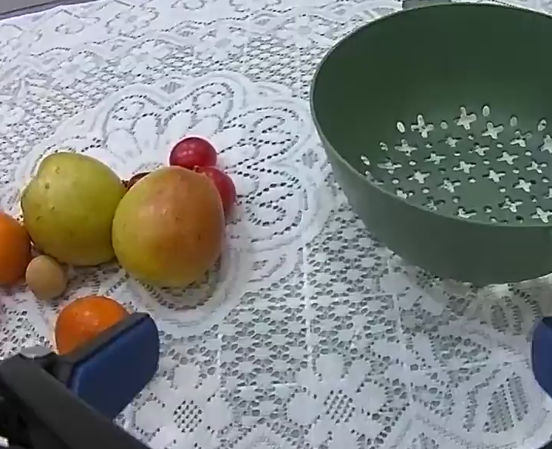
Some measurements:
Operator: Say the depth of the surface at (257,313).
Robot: About 12.4 inches.
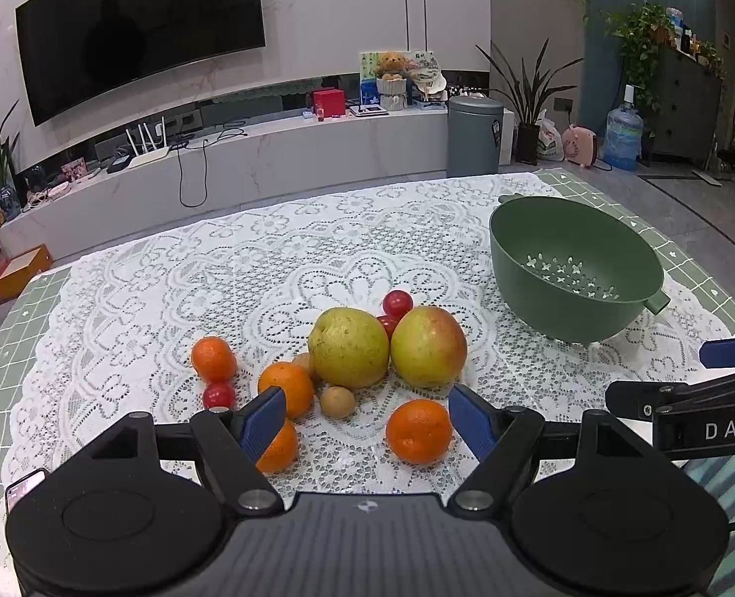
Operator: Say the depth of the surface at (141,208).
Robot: About 56.1 inches.
